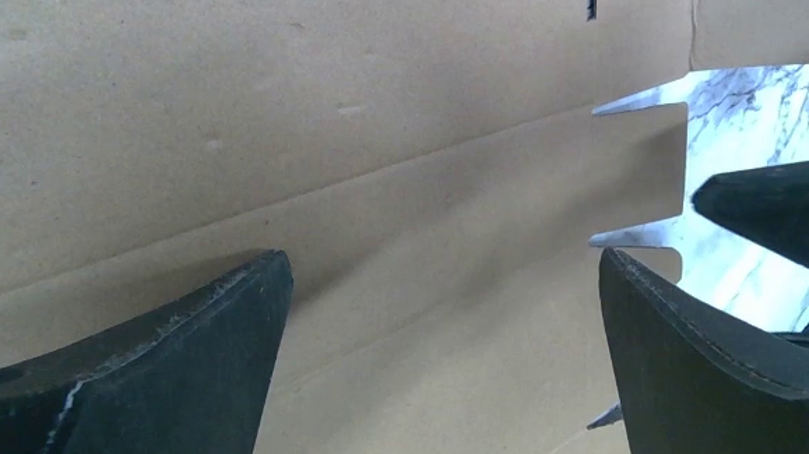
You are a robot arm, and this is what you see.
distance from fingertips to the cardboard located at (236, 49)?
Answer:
68 millimetres
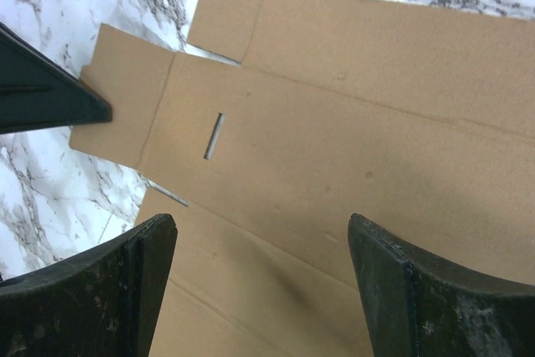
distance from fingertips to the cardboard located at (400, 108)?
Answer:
86 millimetres
